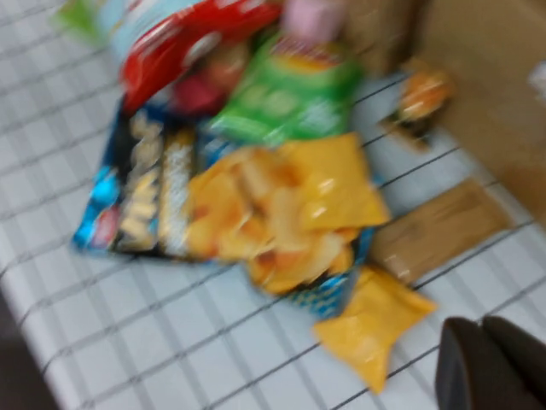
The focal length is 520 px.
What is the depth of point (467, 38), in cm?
41.5
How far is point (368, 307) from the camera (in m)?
0.415
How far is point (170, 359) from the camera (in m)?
0.429
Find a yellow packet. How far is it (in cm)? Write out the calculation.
Location: (371, 320)
Endpoints: (345, 361), (398, 281)
Size in pixels = √((398 - 345)² + (361 - 281)²) = 96 px
True size ≈ 8.0 cm
Distance from the camera = focal length × true size / size in pixels = 520 × 8.0 / 96 = 43.3 cm
